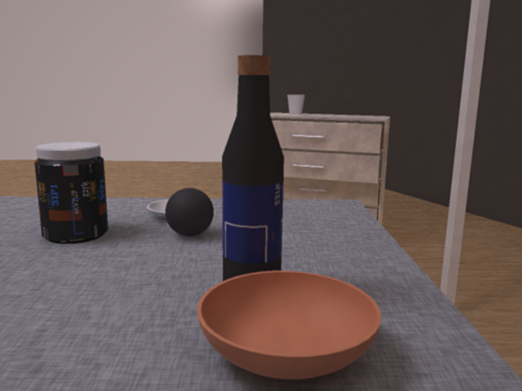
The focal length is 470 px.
the ball at 189,212 depth (from camera) ... 0.612 m
deeper of the bottle at 252,177 and the jar at 71,191 ... The jar
the bowl at 289,322 z-depth ... 0.406 m
